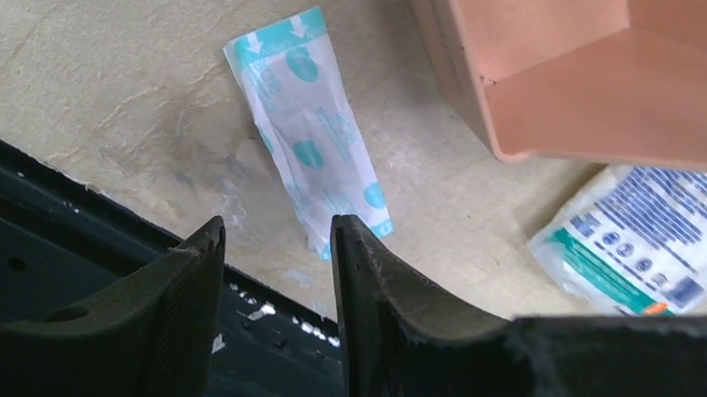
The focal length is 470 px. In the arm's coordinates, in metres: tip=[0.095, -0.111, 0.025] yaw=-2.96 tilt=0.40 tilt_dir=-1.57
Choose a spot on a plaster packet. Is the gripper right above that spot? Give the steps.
Plaster packet: at (280, 56)
Going straight down, the gripper lands at: (285, 195)
Gap right in the picture ~ -0.001 m
Gap up in the picture ~ 0.050 m
Picture right, in the arm's axes = (cos(yaw), sin(yaw)) = (cos(-2.96), sin(-2.96)) = (-0.984, -0.181)
Picture up, in the arm's axes = (-sin(yaw), cos(yaw)) = (0.181, -0.984)
Move = gap right * picture right + gap up * picture up = -0.001 * (-0.984, -0.181) + 0.050 * (0.181, -0.984) = (0.010, -0.049) m
New position = tip + move = (0.095, -0.111) + (0.010, -0.049) = (0.105, -0.160) m
Length of the move = sqrt(0.010**2 + (-0.049)**2) = 0.050 m
Lined up (within 0.02 m)? 0.050 >= 0.02, so no
